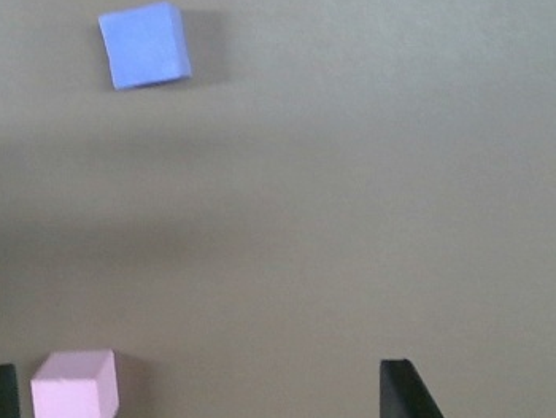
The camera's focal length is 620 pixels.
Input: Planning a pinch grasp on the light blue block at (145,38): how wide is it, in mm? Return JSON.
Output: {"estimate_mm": 62}
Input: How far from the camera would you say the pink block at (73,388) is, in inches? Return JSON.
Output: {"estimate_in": 21.4}
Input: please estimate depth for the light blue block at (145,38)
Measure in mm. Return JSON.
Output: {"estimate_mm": 501}
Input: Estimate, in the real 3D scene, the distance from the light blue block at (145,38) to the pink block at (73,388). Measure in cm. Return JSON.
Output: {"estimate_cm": 31.4}
